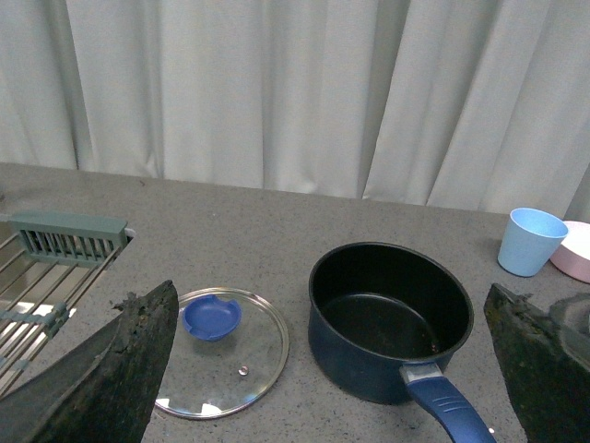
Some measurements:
- Moving forward 5 in along where it's aimed, does the hand stay short of the pot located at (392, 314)? True or false?
= true
- How far is the pot from the tool's pointing line, up or down, in the wrist camera image, in inches?
= down: 10.2
- Is the pot left or right of the gripper, and by how much, in inches?
= right: 4.4
